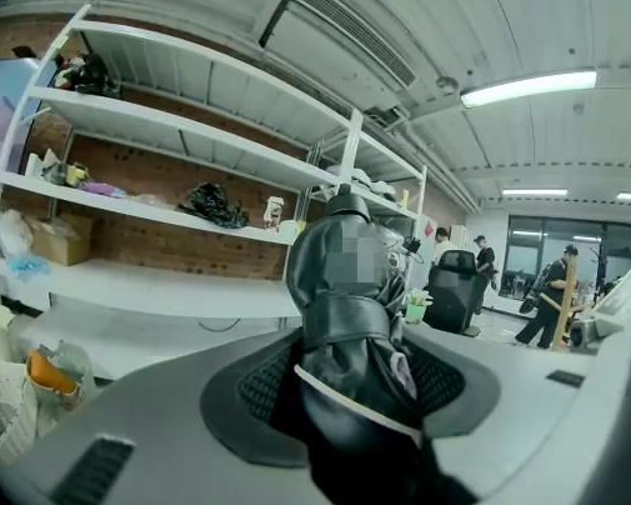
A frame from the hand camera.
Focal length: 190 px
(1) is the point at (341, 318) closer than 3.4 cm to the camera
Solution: no
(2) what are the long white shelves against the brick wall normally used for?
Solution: storing things
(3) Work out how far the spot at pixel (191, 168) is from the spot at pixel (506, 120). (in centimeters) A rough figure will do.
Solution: Roughly 332 cm.
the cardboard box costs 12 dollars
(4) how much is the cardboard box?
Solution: the cardboard box costs 12 dollars.
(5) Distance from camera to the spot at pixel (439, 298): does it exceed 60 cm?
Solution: yes
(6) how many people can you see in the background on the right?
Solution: three people
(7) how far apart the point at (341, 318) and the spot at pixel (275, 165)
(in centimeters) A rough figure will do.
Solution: Roughly 119 cm.
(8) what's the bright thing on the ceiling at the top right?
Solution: it's a long ceiling light that's switched on.
